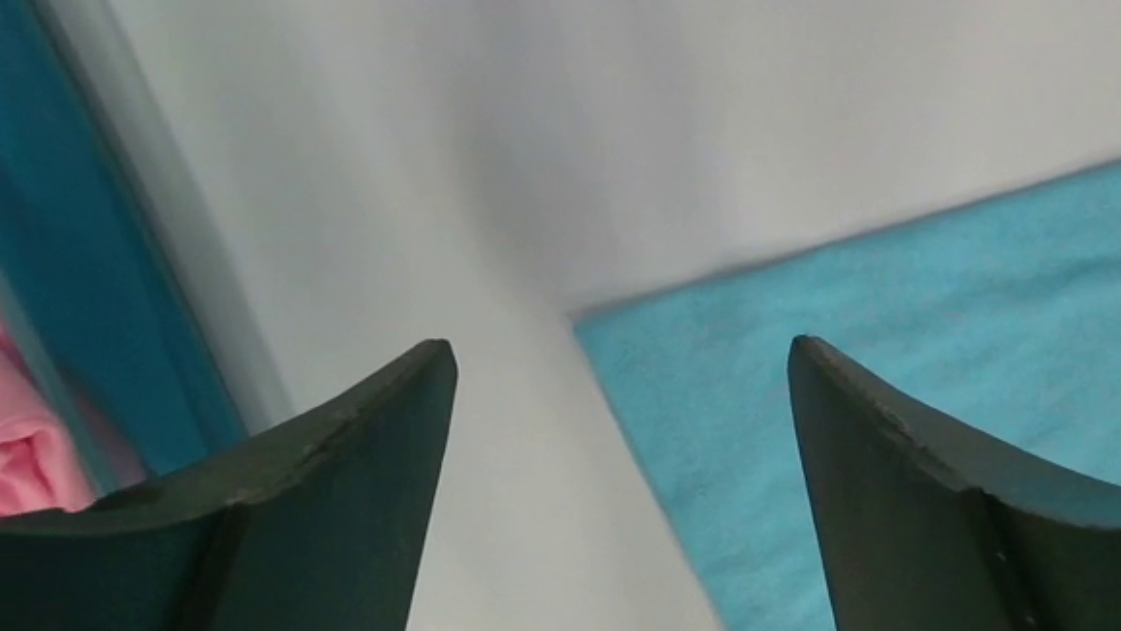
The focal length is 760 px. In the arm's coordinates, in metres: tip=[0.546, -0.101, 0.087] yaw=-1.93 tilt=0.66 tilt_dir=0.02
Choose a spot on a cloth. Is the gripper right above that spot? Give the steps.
Cloth: at (1060, 312)
Going straight down, the gripper lands at: (689, 260)
Gap right in the image ≈ 0.097 m
Gap up in the image ≈ -0.007 m
Image right, in the arm's axes = (cos(yaw), sin(yaw)) = (cos(-1.93), sin(-1.93)) = (-0.352, -0.936)
Image up, in the arm's axes = (-sin(yaw), cos(yaw)) = (0.936, -0.352)
Move = gap right × image right + gap up × image up = 0.097 × (-0.352, -0.936) + (-0.007) × (0.936, -0.352) = (-0.041, -0.088) m
Target = tip + move = (0.546, -0.101) + (-0.041, -0.088) = (0.505, -0.189) m
Distance to move = √((-0.041)² + (-0.088)²) = 0.097 m
Lined up (within 0.02 m)? 0.097 ≥ 0.02, so no
